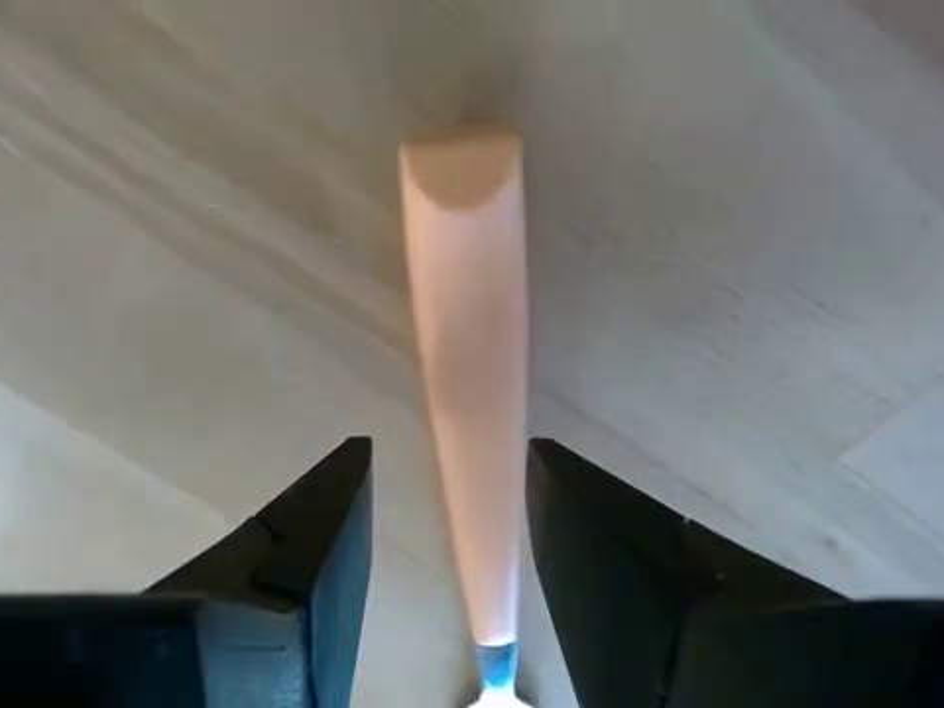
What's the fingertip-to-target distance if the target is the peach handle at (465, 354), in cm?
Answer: roughly 2.0 centimeters
